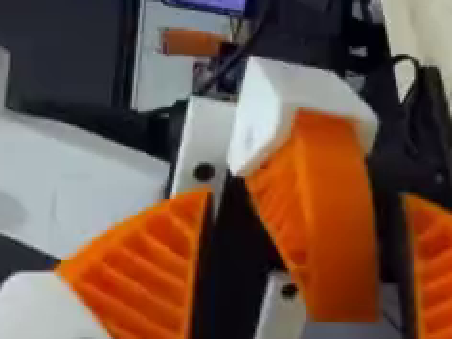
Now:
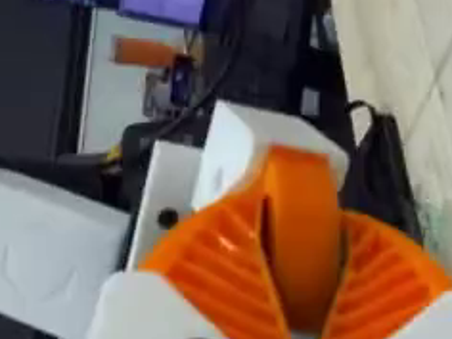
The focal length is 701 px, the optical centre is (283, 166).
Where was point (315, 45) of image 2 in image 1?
[358, 15]
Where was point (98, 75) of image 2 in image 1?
[146, 67]
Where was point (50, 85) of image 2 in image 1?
[100, 77]
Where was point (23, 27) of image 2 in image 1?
[74, 21]
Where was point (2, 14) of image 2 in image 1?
[53, 9]
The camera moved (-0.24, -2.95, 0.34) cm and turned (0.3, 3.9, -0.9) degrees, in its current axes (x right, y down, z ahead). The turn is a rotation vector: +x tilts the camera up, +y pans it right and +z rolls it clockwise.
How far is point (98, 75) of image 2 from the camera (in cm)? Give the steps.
In image 1: (146, 67)
Lens distortion: small
Without the rotation = (146, 67) rotated by (-0.3, -3.9, 0.9) degrees = (97, 67)
Shift in y = 67 − 75 = -8 px, too small to triangulate
Estimated depth ≈ 237.1 cm
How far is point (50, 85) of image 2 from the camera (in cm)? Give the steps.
In image 1: (100, 77)
Lens distortion: small
Without the rotation = (100, 77) rotated by (-0.3, -3.9, 0.9) degrees = (50, 76)
Shift in y = 76 − 85 = -9 px, too small to triangulate
Estimated depth ≈ 233.0 cm
